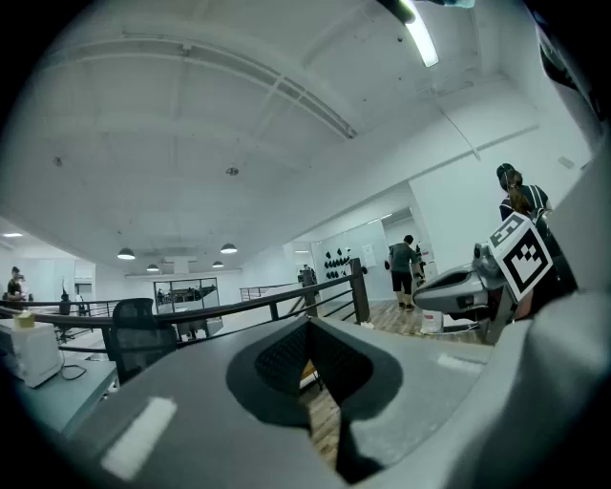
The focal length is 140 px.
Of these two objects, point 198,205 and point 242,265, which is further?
point 242,265

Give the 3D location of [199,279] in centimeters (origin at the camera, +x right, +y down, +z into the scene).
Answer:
(-438.0, 131.0, 493.4)

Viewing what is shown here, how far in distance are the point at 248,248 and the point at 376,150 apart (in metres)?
4.684

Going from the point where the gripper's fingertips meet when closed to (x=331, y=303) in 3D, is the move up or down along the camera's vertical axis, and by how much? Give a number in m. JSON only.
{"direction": "down", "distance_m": 1.731}

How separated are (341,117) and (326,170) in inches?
40.02

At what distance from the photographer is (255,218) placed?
4498 mm

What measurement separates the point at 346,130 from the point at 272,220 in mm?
2791

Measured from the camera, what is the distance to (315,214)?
2.909m

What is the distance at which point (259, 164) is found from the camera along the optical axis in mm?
2685

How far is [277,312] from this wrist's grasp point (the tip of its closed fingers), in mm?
1342

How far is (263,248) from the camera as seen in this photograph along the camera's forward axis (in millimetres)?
4299

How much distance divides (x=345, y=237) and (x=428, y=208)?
3.118 metres

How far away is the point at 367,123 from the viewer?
74.20 inches

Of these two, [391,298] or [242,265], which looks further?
[242,265]

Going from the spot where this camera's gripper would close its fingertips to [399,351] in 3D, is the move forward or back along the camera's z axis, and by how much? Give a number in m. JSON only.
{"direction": "back", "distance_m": 0.059}

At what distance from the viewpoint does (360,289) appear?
7.501 ft

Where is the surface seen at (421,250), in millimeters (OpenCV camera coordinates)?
(2368, 81, 2568)

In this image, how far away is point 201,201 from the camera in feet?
9.908

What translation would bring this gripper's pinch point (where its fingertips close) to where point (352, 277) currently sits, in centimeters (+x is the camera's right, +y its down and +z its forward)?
(72.0, 44.8, 216.4)

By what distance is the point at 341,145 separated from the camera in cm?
240.1

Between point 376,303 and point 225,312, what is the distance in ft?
12.891

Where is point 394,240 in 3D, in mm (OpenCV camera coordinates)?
(2709, -208, 4126)

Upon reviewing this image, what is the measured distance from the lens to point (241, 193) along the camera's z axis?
10.778 ft

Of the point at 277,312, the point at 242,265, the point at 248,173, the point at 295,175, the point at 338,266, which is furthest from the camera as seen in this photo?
the point at 242,265

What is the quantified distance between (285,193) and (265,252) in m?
2.153

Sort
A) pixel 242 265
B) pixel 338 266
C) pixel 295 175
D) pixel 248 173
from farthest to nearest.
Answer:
pixel 242 265 → pixel 338 266 → pixel 295 175 → pixel 248 173
